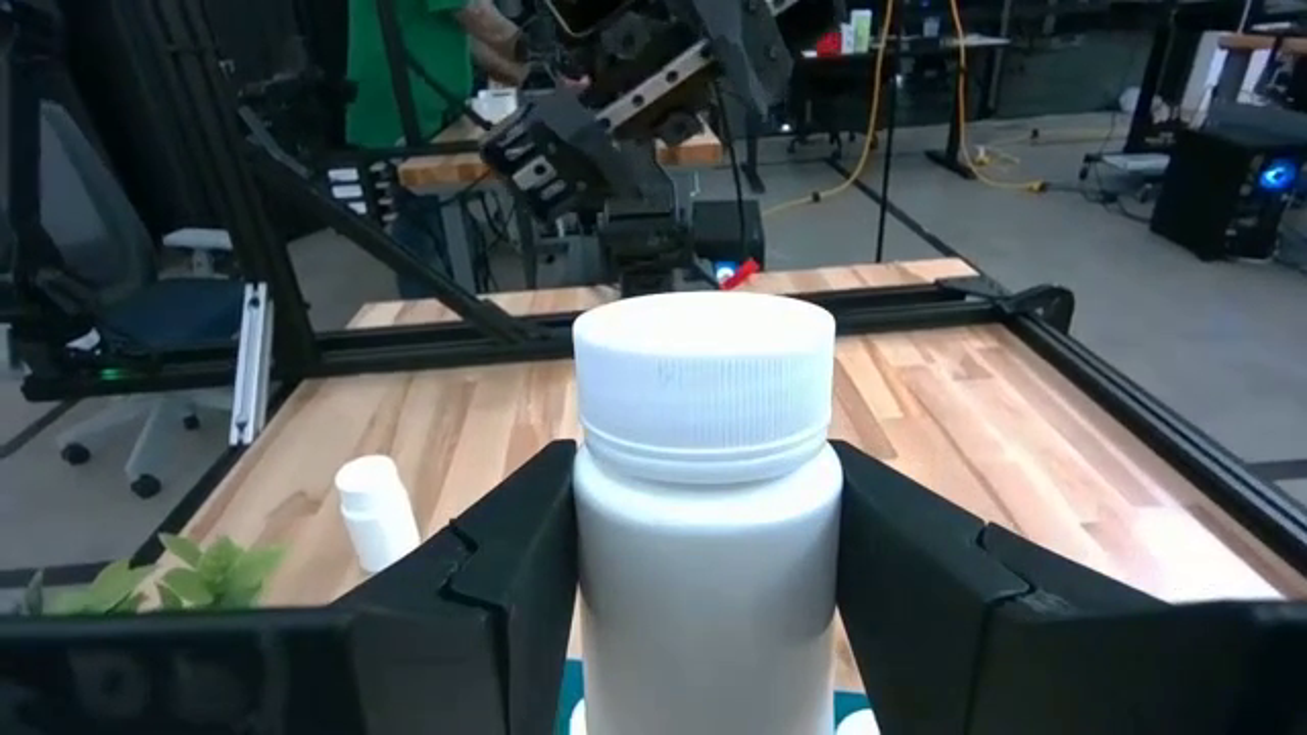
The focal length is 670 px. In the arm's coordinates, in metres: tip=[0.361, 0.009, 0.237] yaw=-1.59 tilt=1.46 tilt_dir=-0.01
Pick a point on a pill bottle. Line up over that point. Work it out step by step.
Pill bottle: at (709, 478)
Where the gripper would land: (714, 475)
Error right in the picture ≈ -0.002 m
Error up in the picture ≈ -0.026 m
Picture right, in the arm's axes = (cos(yaw), sin(yaw)) = (cos(-1.59), sin(-1.59)) = (-0.019, -1.000)
Picture up, in the arm's axes = (-sin(yaw), cos(yaw)) = (1.000, -0.019)
Move = error right * picture right + error up * picture up = -0.002 * (-0.019, -1.000) + (-0.026) * (1.000, -0.019) = (-0.026, 0.002) m
Goal = tip + move = (0.361, 0.009) + (-0.026, 0.002) = (0.335, 0.011) m
Length of the move = sqrt((-0.026)^2 + 0.002^2) = 0.026 m
Already lined up (within 0.02 m)? 0.026 >= 0.02, so no
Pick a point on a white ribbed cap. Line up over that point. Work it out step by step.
White ribbed cap: at (705, 364)
Where the gripper would land: (714, 475)
Error right in the picture ≈ -0.002 m
Error up in the picture ≈ -0.023 m (measured parallel to the ground, though from here the point appears above the landing spot)
Picture right, in the arm's axes = (cos(yaw), sin(yaw)) = (cos(-1.59), sin(-1.59)) = (-0.019, -1.000)
Picture up, in the arm's axes = (-sin(yaw), cos(yaw)) = (1.000, -0.019)
Move = error right * picture right + error up * picture up = -0.002 * (-0.019, -1.000) + (-0.023) * (1.000, -0.019) = (-0.023, 0.002) m
Goal = tip + move = (0.361, 0.009) + (-0.023, 0.002) = (0.338, 0.011) m
Length of the move = sqrt((-0.023)^2 + 0.002^2) = 0.023 m
Already lined up (within 0.02 m)? 0.023 >= 0.02, so no
